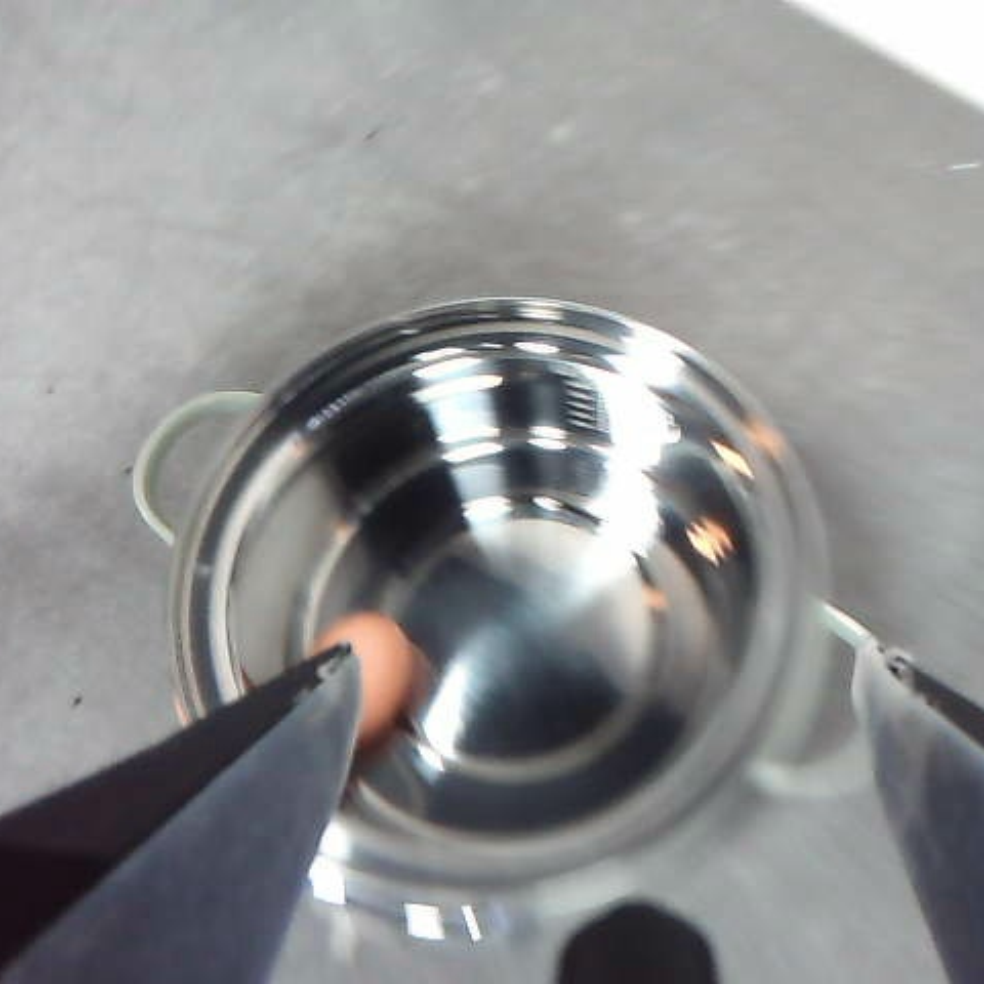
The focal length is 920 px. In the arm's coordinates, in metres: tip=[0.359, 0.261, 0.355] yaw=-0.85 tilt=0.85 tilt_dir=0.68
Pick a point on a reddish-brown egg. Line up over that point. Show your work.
Reddish-brown egg: at (380, 679)
Spot straight below the gripper: (594, 862)
Offset right in the picture ≈ -0.088 m
Offset up in the picture ≈ 0.075 m
Picture right, in the arm's axes = (cos(yaw), sin(yaw)) = (cos(-0.85), sin(-0.85)) = (0.660, -0.751)
Picture up, in the arm's axes = (-sin(yaw), cos(yaw)) = (0.751, 0.660)
Move = offset right × picture right + offset up × picture up = -0.088 × (0.660, -0.751) + 0.075 × (0.751, 0.660) = (-0.002, 0.116) m
Goal = tip + move = (0.359, 0.261) + (-0.002, 0.116) = (0.357, 0.377) m
Distance to move = √((-0.002)² + 0.116²) = 0.116 m
Lined up already (within 0.02 m)? 0.116 ≥ 0.02, so no
